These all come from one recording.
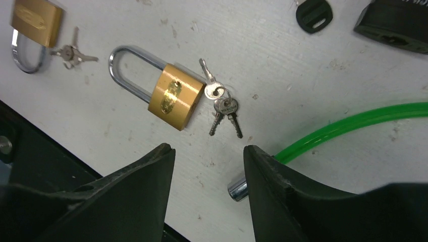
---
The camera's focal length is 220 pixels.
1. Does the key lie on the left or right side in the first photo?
right
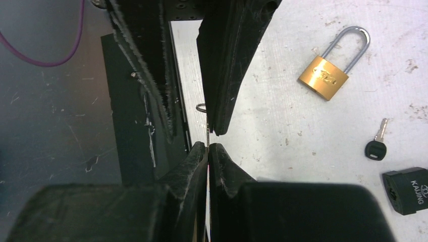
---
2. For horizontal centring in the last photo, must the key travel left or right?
left
